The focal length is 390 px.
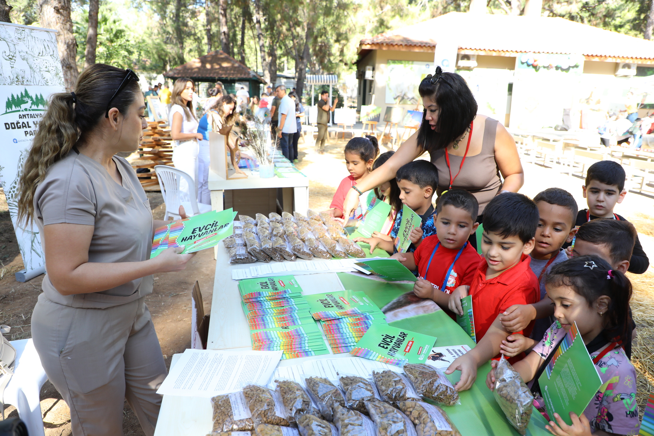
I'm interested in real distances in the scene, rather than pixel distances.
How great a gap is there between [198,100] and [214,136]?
48.1 ft

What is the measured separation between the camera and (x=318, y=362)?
4.60 feet

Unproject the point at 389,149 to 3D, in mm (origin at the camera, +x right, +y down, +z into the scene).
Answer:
(2195, -2389, 13586)

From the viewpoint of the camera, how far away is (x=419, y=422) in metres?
1.06

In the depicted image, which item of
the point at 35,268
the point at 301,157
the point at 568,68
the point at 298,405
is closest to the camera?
the point at 298,405

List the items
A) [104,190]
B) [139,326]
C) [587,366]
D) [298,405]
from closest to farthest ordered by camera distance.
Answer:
1. [587,366]
2. [298,405]
3. [104,190]
4. [139,326]

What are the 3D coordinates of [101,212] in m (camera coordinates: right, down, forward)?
(-0.79, -0.02, 1.36)

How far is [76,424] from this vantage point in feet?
4.91

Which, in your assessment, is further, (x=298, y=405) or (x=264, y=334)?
(x=264, y=334)

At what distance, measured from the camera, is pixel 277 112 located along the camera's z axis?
36.3 ft

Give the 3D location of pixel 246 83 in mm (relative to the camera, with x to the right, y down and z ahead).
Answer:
(-4059, -6784, 19562)

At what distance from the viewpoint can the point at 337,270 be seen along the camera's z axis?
2203mm

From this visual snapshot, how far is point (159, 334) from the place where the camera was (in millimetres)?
3293

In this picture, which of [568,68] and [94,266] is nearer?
[94,266]

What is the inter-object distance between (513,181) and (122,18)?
38969 millimetres

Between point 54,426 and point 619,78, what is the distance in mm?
19711

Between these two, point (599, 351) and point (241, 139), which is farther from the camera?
point (241, 139)

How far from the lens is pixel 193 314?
6.22 ft

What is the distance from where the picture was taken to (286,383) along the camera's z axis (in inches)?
48.1

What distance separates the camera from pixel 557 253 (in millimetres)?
1953

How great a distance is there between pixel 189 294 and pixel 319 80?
23876 millimetres

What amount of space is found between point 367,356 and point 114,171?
4.01 feet

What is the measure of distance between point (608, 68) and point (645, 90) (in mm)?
5509
